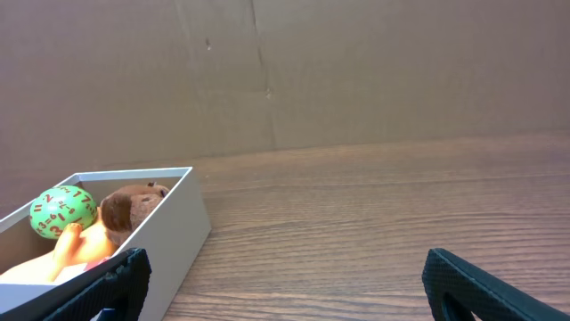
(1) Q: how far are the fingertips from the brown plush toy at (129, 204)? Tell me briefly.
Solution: Close to 10.6 inches.
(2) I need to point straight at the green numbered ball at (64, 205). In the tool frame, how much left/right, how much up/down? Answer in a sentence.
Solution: The gripper should go 10.2 inches left and 4.7 inches down.
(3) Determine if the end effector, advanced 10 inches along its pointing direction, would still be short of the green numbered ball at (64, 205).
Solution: No
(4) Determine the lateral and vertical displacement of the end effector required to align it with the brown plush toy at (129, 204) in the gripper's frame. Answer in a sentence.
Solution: The alignment correction needed for the brown plush toy at (129, 204) in gripper coordinates is 6.5 inches left and 4.0 inches down.
